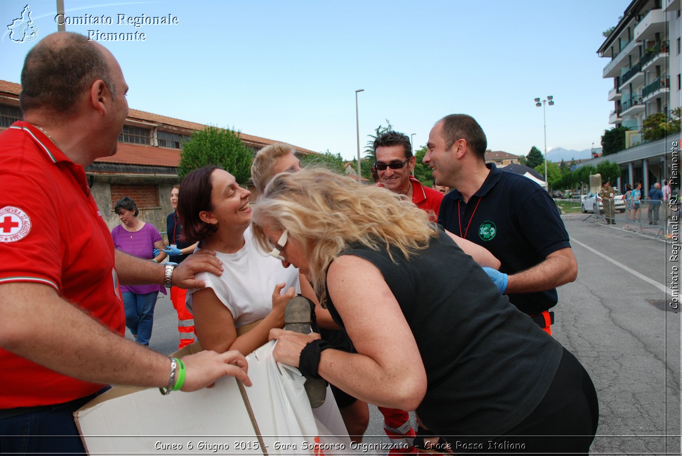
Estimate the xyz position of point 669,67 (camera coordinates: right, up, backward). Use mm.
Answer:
(27962, 13682, -36312)

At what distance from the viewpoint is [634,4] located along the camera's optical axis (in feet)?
140

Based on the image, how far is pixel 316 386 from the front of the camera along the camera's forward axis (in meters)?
1.63

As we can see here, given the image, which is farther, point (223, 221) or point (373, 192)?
point (223, 221)

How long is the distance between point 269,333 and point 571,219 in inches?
1136

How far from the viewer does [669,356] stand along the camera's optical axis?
4492 millimetres

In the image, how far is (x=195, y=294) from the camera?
2143 mm

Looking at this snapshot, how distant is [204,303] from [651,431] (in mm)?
3290

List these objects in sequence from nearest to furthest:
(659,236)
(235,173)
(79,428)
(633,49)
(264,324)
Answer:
(79,428) < (264,324) < (659,236) < (235,173) < (633,49)

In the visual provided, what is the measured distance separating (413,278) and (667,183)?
23.8 meters

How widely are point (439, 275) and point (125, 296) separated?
4861mm

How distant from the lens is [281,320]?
6.65ft

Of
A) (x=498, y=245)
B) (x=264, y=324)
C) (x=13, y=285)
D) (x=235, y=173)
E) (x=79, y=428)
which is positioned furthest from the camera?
(x=235, y=173)

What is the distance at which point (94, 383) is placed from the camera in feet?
4.95

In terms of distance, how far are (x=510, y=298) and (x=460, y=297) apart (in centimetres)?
141

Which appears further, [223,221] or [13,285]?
[223,221]

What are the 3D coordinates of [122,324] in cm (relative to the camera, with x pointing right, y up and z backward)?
(-93, -41, -182)

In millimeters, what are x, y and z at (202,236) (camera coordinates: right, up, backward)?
(-766, -47, -2361)

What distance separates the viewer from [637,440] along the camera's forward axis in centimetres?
302

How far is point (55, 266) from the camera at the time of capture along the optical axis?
125 cm

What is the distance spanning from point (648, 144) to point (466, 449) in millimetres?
42300

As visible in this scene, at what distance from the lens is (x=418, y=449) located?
6.75 feet

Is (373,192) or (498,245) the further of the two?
(498,245)
